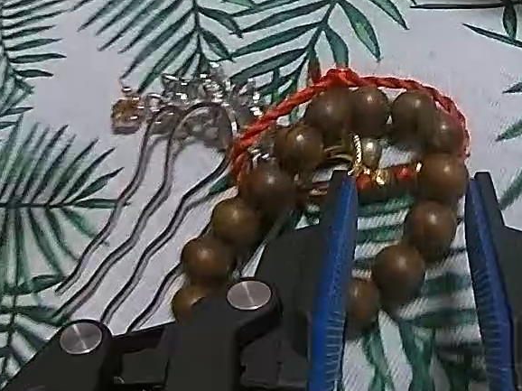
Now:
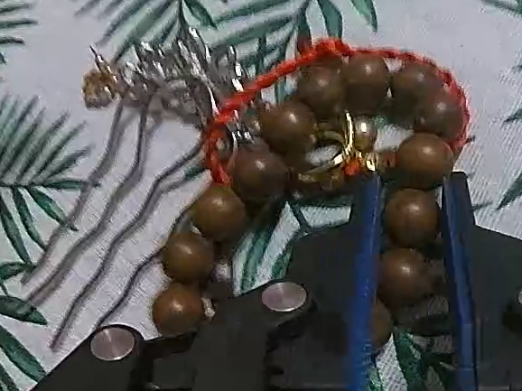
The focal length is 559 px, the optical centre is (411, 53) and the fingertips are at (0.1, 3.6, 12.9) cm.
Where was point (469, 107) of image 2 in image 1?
[468, 128]
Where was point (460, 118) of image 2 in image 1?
[461, 138]
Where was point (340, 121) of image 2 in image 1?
[349, 142]
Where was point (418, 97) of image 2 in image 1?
[419, 121]
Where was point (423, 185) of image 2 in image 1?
[440, 198]
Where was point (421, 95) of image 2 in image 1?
[421, 119]
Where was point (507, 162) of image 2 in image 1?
[498, 175]
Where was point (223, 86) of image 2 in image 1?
[244, 113]
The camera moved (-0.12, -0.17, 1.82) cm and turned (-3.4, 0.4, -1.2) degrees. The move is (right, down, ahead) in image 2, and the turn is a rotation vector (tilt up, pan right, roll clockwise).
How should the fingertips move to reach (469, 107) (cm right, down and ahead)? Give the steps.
Same point in image 1: (468, 128)
Lens distortion: too large to triangulate
Estimated depth ~ 15.2 cm
Right of the camera = (x - centre x) * depth / focal length = (469 - 411) * 15.2 / 559 = 1.6 cm
Down from the camera = (y - centre y) * depth / focal length = (107 - 53) * 15.2 / 559 = 1.5 cm
Offset = (right, down, depth) - fingertips = (1.6, 1.5, 15.2) - (0.1, 3.6, 12.9) = (1.5, -2.1, 2.3) cm
Between the fingers? no
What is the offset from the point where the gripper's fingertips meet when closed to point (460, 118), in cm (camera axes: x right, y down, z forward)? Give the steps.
Same point in image 1: (461, 138)
Lens distortion: too large to triangulate
Estimated depth ~ 13.8 cm
Right of the camera = (x - centre x) * depth / focal length = (460 - 411) * 13.8 / 559 = 1.2 cm
Down from the camera = (y - centre y) * depth / focal length = (118 - 53) * 13.8 / 559 = 1.6 cm
Offset = (right, down, depth) - fingertips = (1.2, 1.6, 13.8) - (0.1, 3.6, 12.9) = (1.1, -2.0, 0.9) cm
Between the fingers? maybe
